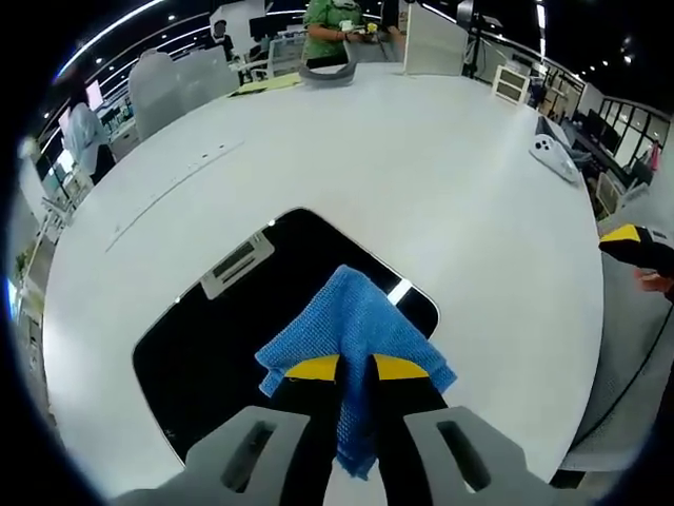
Please estimate how far the spot at pixel [379, 191] lies from the spot at pixel [537, 216].
Options: 37.8cm | 21.6cm
21.6cm
What is the true 3D distance from the spot at pixel [388, 298] to the spot at pixel [296, 210]?
Options: 11.5cm | 18.2cm
11.5cm
Judging from the image, how far is the spot at pixel [349, 147] from the spot at pixel [324, 339]?
Options: 17.8cm | 12.6cm | 25.2cm | 35.7cm
25.2cm
Tell me how much more distant the spot at pixel [349, 147] is than the spot at pixel [324, 339].
Options: 16.0cm | 26.0cm
16.0cm
In this picture, how far from the camera is the spot at pixel [352, 413]?
Options: 9.4cm | 14.4cm
9.4cm
Between the spot at pixel [388, 298] and the spot at pixel [537, 216], what's closest to the camera?
Options: the spot at pixel [388, 298] | the spot at pixel [537, 216]
the spot at pixel [388, 298]
Range to the spot at pixel [379, 191]?
Options: 11.3cm | 5.8cm | 43.3cm | 22.2cm
22.2cm
